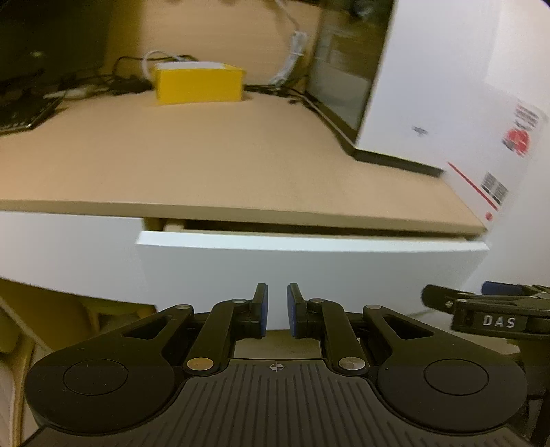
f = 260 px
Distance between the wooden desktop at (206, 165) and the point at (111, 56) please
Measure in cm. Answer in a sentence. Measured point to point, the wooden desktop at (206, 165) and the point at (111, 56) are 56.3 cm apart.
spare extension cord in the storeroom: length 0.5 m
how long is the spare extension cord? 0.5 m
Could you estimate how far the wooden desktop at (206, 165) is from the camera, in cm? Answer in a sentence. The wooden desktop at (206, 165) is at a depth of 26.6 cm.
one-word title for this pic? Desk
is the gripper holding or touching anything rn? No, the black jaws look empty and aren't touching anything.
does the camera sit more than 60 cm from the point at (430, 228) Nope
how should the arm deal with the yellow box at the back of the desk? Approach it slowly and keep clear of the cables lying around it.
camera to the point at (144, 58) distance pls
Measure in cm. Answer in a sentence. From the lens, the point at (144, 58) is about 47.5 cm away.
